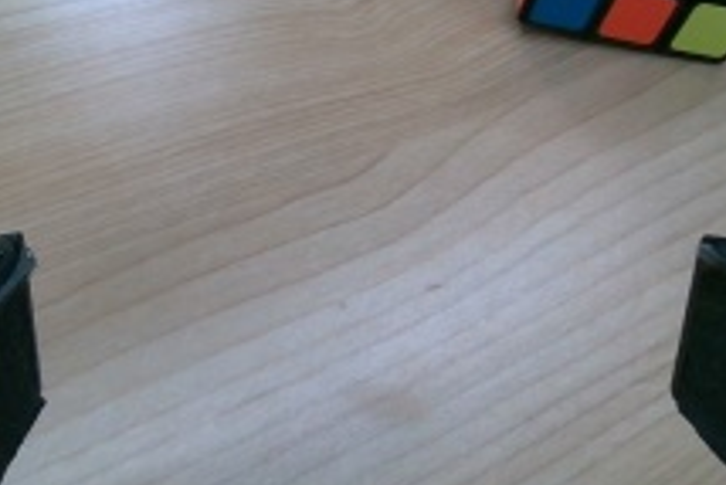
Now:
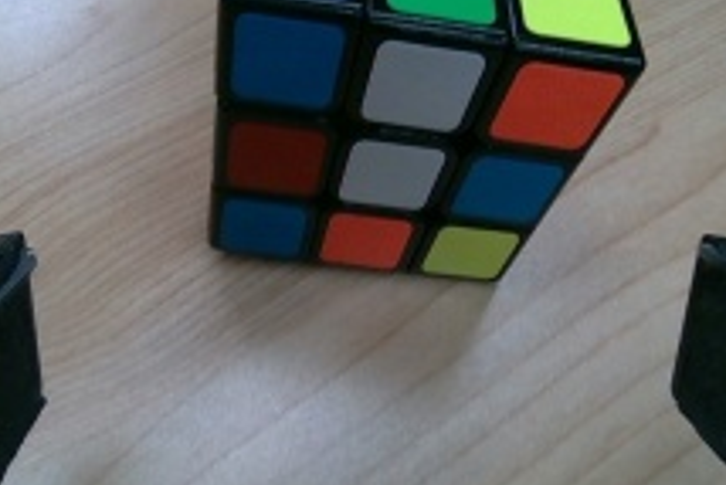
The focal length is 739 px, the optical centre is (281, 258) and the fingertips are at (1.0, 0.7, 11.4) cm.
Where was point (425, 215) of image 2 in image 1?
out of view
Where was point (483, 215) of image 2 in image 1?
out of view
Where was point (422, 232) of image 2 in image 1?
[682, 8]
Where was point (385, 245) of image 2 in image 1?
[649, 22]
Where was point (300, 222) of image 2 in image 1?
out of view
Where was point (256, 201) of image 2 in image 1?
out of view
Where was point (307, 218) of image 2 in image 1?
out of view
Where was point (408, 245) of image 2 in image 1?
[667, 22]
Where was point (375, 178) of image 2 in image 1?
out of view
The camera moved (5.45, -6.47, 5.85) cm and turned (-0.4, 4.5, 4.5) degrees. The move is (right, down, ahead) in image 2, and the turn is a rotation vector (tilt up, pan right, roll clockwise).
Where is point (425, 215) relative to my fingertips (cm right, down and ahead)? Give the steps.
Same point in image 1: out of view, so can't triangulate
Depth ≈ 12.3 cm
Right of the camera = (x − centre x) × depth / focal length = (425 − 281) × 12.3 / 739 = 2.4 cm
Down from the camera = (y − centre y) × depth / focal length = (215 − 258) × 12.3 / 739 = -0.7 cm
From the fingertips = (right, down, depth) − fingertips = (2.4, -0.7, 12.3) − (1.0, 0.7, 11.4) = (1.4, -1.4, 0.9) cm
Between the fingers? maybe
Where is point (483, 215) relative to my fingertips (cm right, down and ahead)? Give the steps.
Same point in image 1: out of view, so can't triangulate
Depth ≈ 12.2 cm
Right of the camera = (x − centre x) × depth / focal length = (483 − 281) × 12.2 / 739 = 3.3 cm
Down from the camera = (y − centre y) × depth / focal length = (215 − 258) × 12.2 / 739 = -0.7 cm
From the fingertips = (right, down, depth) − fingertips = (3.3, -0.7, 12.2) − (1.0, 0.7, 11.4) = (2.3, -1.4, 0.8) cm
Between the fingers? maybe
